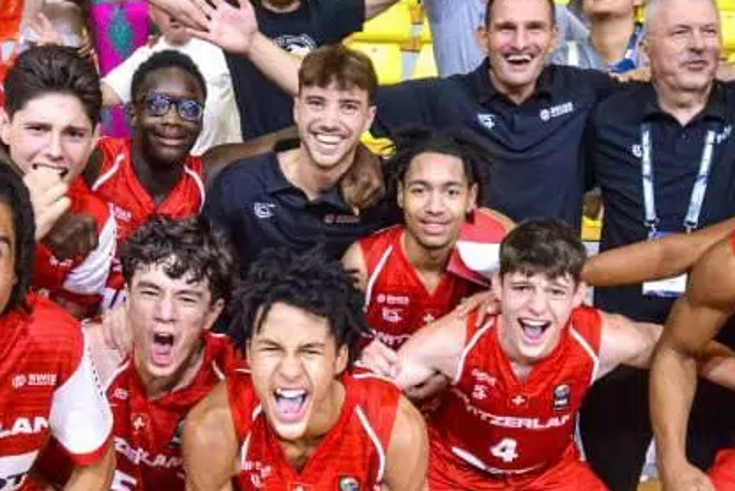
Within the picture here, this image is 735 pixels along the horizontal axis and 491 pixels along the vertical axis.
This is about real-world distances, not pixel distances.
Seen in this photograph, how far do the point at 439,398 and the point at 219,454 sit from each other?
3.34 feet

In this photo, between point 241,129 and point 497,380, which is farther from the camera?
point 241,129

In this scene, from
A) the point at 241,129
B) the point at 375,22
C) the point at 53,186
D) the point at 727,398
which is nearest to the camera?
the point at 53,186

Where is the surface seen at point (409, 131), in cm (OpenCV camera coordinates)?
(13, -37, 382)

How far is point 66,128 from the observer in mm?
3300

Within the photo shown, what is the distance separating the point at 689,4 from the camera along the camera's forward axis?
142 inches

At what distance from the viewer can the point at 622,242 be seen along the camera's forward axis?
3.79 meters

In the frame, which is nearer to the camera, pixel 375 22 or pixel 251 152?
pixel 251 152

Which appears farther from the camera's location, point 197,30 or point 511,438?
point 197,30

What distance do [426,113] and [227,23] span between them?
783 millimetres

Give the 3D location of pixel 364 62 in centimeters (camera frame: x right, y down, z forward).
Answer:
(-1, -56, 362)

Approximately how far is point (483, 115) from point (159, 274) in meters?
1.36

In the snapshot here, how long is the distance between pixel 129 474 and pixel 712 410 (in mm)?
1898

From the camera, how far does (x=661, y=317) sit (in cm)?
382

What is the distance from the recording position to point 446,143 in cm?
350

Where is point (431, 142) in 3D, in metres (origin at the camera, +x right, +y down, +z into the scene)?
(0.19, -0.31, 3.52)

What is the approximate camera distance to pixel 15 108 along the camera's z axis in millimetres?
3330

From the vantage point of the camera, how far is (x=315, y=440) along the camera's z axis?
2.94 m

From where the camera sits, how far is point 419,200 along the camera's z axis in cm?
345

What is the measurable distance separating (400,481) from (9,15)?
4107 mm

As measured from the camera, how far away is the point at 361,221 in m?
3.78

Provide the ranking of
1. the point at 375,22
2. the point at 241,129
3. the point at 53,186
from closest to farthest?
1. the point at 53,186
2. the point at 241,129
3. the point at 375,22

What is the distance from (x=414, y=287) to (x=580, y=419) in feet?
2.77
